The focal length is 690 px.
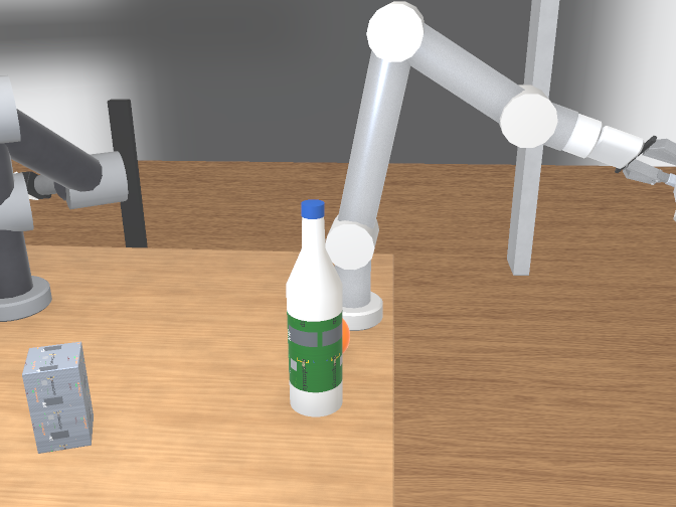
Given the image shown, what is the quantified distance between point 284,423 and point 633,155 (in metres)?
0.65

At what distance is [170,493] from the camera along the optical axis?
32.11 inches

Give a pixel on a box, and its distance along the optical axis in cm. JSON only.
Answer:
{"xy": [58, 396], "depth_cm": 86.0}

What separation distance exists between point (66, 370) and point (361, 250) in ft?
1.64

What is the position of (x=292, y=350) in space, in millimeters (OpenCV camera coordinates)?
(-63, 133, 937)

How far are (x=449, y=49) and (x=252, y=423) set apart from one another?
612 mm

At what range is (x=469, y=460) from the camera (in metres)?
2.11

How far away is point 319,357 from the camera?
3.030 ft

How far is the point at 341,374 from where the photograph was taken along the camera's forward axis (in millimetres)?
965

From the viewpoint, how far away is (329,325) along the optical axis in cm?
91.1

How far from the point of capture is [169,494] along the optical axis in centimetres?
81.4

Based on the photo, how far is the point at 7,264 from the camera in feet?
3.97

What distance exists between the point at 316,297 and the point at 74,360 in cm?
31.9

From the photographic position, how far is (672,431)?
7.372 ft

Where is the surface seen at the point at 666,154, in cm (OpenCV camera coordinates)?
(48.5, -14.6, 103.3)
